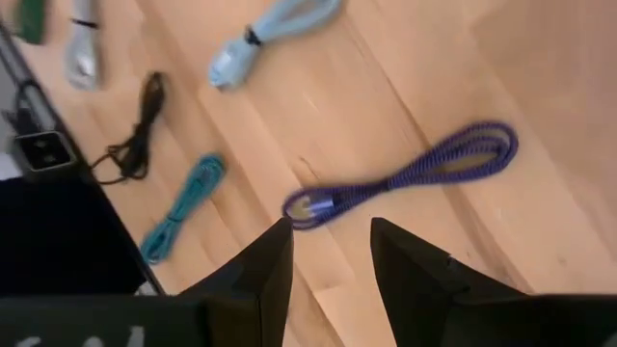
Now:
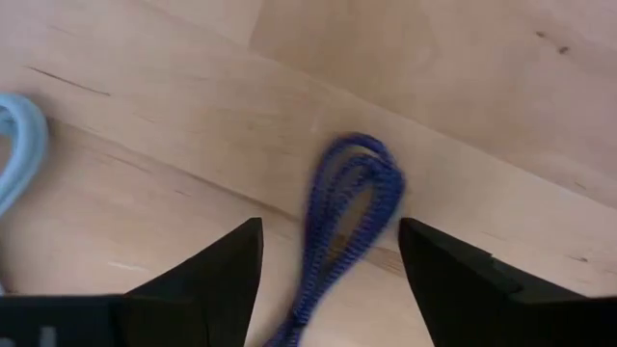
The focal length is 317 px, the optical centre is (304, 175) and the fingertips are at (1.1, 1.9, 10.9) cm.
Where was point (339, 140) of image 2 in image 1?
[493, 121]
